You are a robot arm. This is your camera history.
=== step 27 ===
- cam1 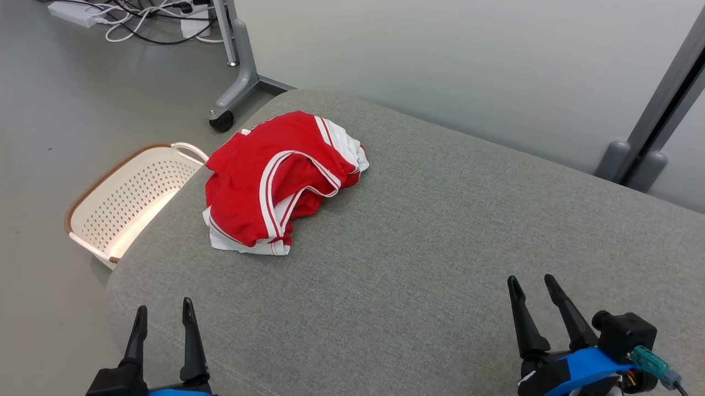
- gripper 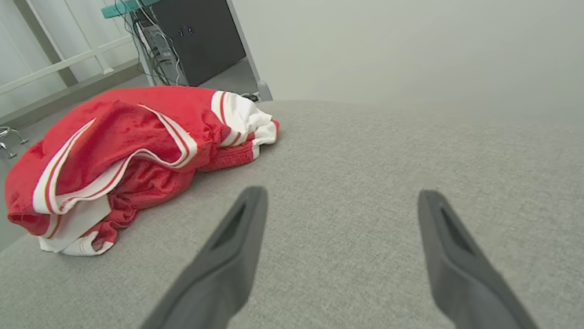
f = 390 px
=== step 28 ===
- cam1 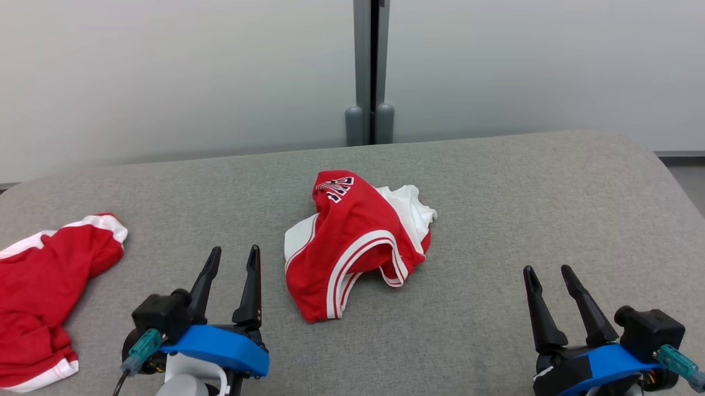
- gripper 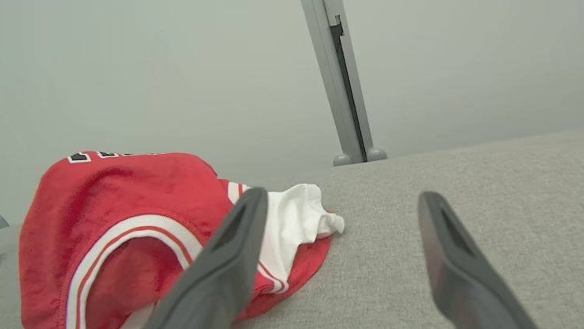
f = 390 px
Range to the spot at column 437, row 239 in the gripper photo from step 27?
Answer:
8.4 cm
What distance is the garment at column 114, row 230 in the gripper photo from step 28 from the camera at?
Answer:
25.7 cm
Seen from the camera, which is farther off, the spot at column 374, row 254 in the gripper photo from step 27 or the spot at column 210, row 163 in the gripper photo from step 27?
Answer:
the spot at column 210, row 163 in the gripper photo from step 27
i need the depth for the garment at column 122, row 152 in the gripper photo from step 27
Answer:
37.8 cm
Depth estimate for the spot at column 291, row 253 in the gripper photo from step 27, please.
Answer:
27.5 cm
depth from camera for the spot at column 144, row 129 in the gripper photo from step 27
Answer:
38.3 cm
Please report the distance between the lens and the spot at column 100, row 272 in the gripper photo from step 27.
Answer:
34.3 cm
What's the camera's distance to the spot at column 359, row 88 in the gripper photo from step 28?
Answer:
71.6 cm
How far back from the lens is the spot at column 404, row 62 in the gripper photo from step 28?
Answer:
66.9 cm
